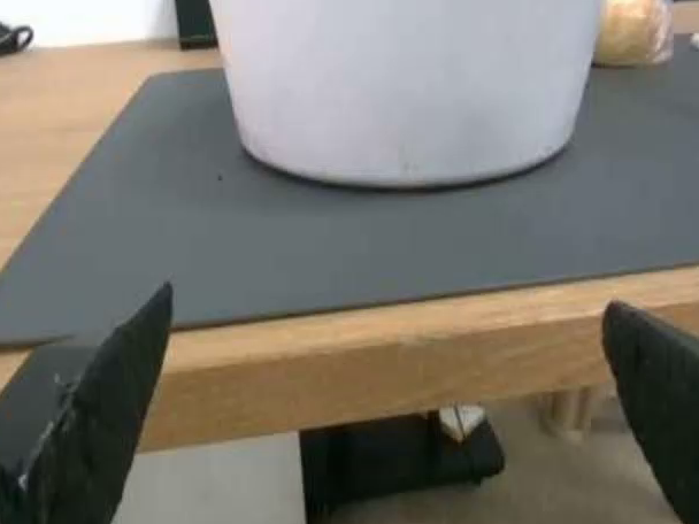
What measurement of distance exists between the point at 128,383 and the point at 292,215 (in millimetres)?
146

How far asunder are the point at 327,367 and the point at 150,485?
3.100 feet

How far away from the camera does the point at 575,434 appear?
4.373 feet

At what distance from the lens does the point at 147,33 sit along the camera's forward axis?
29.90 inches

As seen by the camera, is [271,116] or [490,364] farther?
[271,116]

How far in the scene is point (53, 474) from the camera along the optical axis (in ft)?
0.261

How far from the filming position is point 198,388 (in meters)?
0.166

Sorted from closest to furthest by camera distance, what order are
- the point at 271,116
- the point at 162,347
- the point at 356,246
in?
the point at 162,347
the point at 356,246
the point at 271,116

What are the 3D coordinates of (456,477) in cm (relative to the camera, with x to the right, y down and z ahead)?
(23.0, 34.7, 117.6)

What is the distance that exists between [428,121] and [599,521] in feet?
3.626

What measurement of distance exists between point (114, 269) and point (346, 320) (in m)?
0.094

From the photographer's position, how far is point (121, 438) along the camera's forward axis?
0.332 ft

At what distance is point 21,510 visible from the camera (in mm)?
73

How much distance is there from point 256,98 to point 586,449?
1254 mm

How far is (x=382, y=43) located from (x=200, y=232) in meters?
0.095

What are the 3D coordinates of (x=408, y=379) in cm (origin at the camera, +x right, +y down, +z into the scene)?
(1.9, 2.8, 17.6)

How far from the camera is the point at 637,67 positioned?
18.02 inches

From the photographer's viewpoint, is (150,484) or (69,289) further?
(150,484)

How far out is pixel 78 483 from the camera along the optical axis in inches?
3.39

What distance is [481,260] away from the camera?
0.207 metres

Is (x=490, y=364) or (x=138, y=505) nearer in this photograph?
(x=490, y=364)

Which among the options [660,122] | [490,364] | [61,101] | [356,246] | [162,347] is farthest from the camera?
[61,101]

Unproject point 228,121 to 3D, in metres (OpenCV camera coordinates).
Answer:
(-0.081, -0.070, 0.378)
